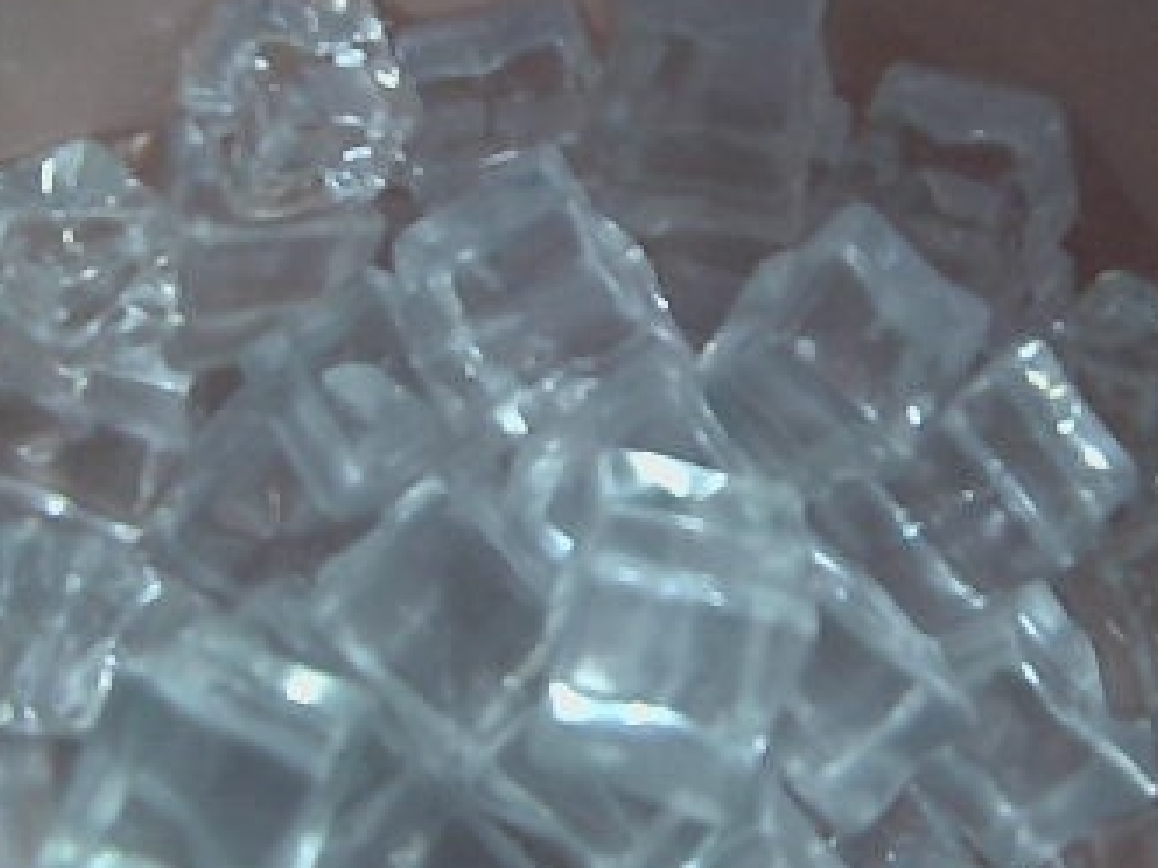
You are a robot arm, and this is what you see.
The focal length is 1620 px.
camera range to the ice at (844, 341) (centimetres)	17.0
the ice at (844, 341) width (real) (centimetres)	2.4
